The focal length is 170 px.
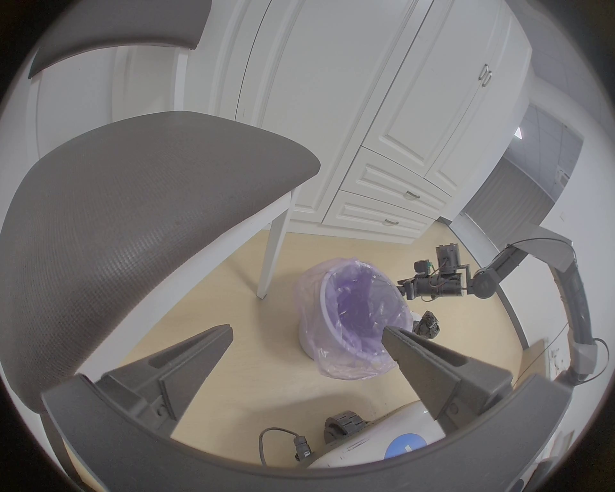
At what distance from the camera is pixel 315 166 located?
0.205m

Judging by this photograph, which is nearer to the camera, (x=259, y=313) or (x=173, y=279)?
(x=173, y=279)

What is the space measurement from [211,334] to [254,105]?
504 mm

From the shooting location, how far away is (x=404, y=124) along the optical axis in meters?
0.444

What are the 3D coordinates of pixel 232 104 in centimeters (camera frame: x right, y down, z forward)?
(-19.5, -37.0, 32.4)

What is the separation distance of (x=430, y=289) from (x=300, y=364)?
399mm

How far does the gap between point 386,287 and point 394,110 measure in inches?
21.74

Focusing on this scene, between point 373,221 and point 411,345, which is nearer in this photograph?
point 411,345

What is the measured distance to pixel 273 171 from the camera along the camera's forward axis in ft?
0.444

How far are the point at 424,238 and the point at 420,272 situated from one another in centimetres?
119.0

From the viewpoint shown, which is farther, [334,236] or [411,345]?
[334,236]

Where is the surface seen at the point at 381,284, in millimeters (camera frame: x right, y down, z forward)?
(186, 95, 389)

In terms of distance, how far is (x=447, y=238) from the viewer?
163.8 centimetres

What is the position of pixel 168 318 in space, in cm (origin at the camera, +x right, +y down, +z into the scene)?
(-37.9, 19.6, 35.1)

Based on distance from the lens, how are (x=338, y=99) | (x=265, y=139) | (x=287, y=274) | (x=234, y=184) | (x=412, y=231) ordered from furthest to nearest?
(x=412, y=231)
(x=287, y=274)
(x=338, y=99)
(x=265, y=139)
(x=234, y=184)

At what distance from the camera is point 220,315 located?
418mm

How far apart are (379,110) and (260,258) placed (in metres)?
0.651

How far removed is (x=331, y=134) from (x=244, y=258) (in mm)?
505

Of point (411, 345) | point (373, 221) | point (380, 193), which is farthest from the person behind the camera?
point (373, 221)

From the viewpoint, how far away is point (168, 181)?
0.263ft

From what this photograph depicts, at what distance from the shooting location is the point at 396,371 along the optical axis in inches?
18.11

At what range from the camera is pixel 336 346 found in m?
0.247

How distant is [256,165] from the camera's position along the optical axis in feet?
0.418
